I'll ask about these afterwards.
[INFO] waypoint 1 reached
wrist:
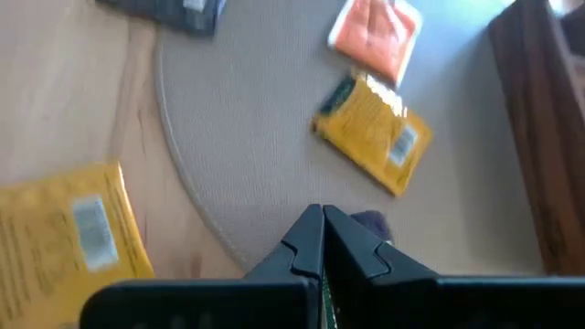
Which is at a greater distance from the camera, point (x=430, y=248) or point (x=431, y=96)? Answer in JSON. {"result": "point (x=431, y=96)"}
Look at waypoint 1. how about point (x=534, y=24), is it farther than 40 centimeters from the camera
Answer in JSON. {"result": false}
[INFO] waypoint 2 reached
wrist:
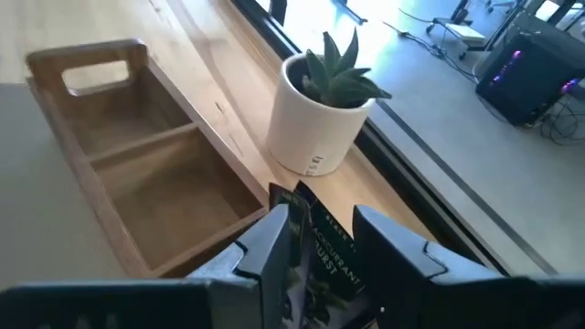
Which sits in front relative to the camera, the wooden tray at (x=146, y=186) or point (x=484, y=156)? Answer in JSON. {"result": "wooden tray at (x=146, y=186)"}
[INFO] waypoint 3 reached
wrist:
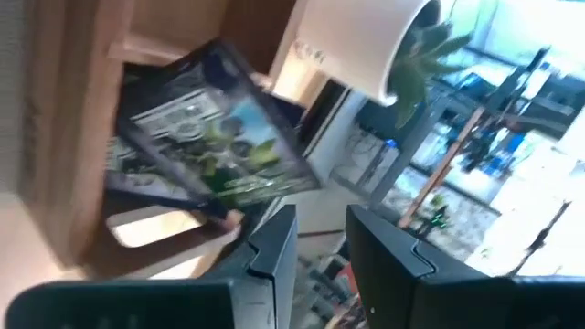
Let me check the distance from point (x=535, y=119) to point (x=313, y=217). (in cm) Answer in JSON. {"result_cm": 213.3}
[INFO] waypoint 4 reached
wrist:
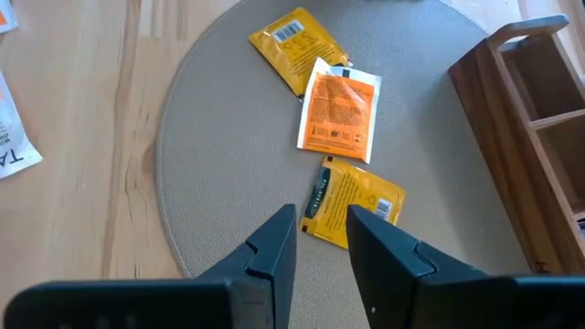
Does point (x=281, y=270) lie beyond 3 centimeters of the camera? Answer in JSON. {"result": true}
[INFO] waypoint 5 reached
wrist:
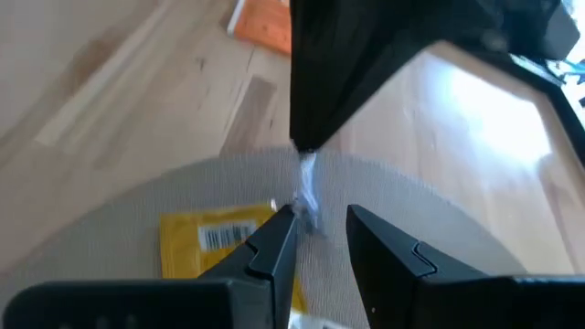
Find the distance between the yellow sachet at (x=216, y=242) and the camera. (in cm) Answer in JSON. {"result_cm": 14.5}
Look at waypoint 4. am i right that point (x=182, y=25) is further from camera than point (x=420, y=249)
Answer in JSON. {"result": true}
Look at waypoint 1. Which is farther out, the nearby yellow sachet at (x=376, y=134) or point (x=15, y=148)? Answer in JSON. {"result": "nearby yellow sachet at (x=376, y=134)"}
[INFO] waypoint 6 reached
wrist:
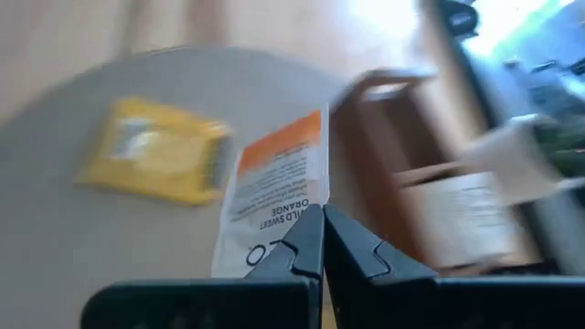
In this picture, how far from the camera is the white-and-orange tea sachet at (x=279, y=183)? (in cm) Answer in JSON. {"result_cm": 13.5}
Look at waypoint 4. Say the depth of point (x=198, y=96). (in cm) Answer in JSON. {"result_cm": 23.9}
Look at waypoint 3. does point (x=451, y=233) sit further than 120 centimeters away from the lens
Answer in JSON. {"result": true}
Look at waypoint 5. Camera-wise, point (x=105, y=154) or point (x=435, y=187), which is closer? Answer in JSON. {"result": "point (x=105, y=154)"}
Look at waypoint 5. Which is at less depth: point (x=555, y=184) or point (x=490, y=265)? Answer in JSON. {"result": "point (x=490, y=265)"}
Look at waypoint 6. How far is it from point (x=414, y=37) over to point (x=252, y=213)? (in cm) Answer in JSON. {"result_cm": 37.7}
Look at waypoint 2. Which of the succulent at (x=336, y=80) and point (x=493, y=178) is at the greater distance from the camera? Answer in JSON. {"result": "point (x=493, y=178)"}
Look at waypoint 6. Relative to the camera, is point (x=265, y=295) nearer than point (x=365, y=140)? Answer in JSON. {"result": true}
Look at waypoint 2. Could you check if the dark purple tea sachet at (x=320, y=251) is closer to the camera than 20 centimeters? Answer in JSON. {"result": true}
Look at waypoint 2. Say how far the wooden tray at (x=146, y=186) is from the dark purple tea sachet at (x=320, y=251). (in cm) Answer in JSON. {"result_cm": 13.3}
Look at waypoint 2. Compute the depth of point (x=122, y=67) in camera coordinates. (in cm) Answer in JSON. {"result_cm": 28.7}
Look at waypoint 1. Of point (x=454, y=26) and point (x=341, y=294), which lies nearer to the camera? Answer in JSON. {"result": "point (x=341, y=294)"}
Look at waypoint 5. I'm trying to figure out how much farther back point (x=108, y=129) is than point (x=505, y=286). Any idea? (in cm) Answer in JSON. {"result_cm": 12.8}
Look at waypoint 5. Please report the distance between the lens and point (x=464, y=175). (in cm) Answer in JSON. {"result_cm": 26.0}
